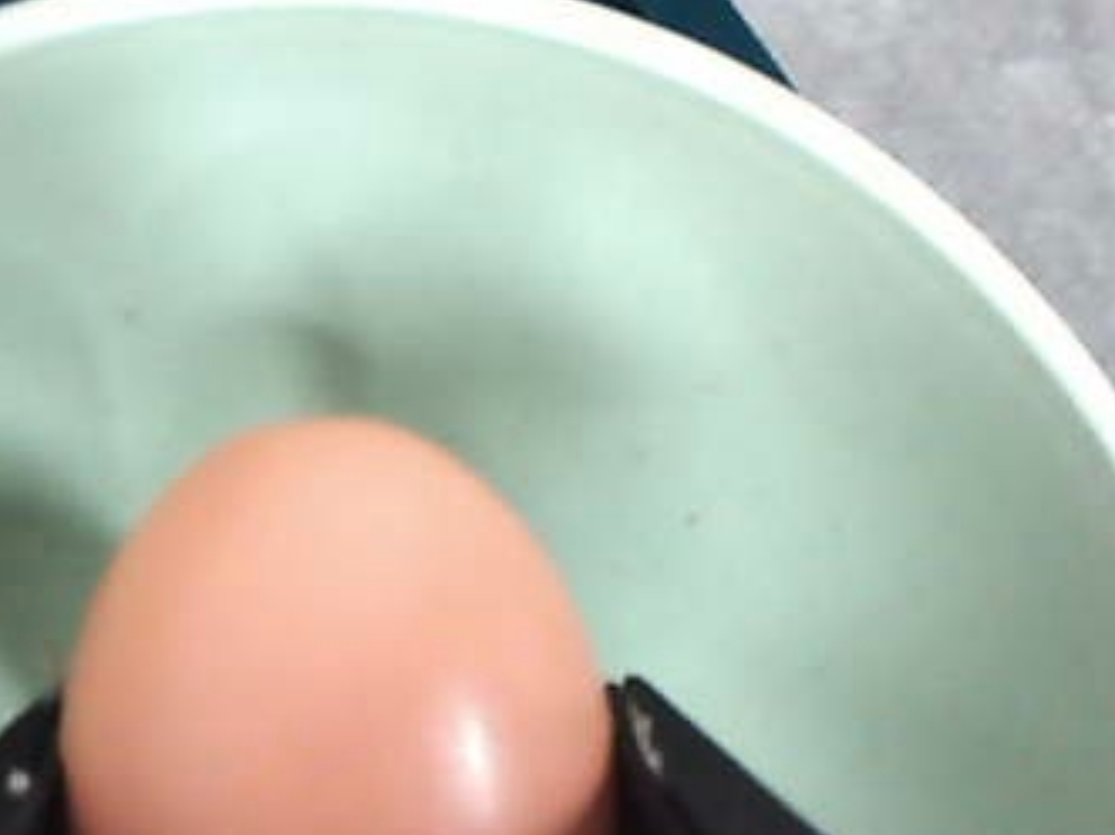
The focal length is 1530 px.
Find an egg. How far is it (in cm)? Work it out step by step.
Location: (338, 725)
Opposite edges: (69, 797), (611, 797)
Size in pixels = 611 - 69 = 542 px
True size ≈ 3.8 cm
Depth = focal length * true size / size in pixels = 1530 * 3.8 / 542 = 10.7 cm
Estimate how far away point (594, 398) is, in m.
0.149
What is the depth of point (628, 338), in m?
0.142
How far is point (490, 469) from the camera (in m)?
0.159
